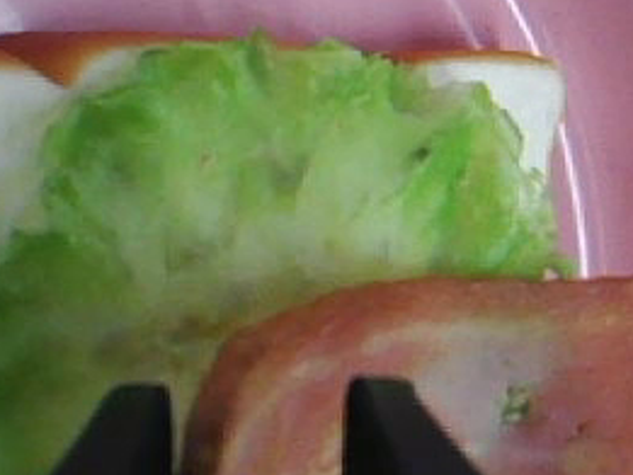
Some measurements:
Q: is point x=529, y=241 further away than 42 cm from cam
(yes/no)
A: No
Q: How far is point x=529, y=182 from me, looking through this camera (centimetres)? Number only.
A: 19.7
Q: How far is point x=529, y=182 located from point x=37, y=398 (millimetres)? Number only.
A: 91
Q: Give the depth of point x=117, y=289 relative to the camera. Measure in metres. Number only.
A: 0.152
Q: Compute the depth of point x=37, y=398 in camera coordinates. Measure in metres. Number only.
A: 0.145
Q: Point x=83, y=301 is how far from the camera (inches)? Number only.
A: 5.8
